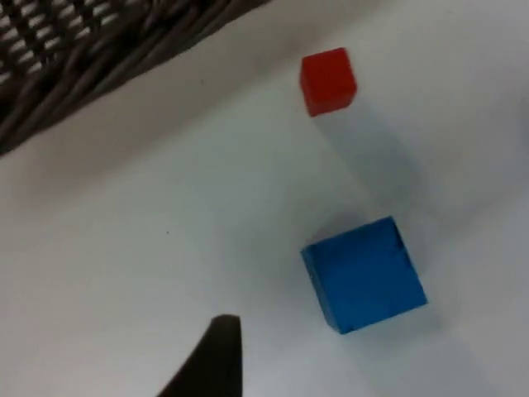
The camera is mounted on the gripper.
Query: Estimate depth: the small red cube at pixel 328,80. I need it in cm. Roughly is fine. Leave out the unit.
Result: 30
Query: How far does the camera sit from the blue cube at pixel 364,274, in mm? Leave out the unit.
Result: 262
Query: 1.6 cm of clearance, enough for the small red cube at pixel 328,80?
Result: No.
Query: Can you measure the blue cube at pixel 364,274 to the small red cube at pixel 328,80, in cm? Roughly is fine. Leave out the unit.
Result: 12
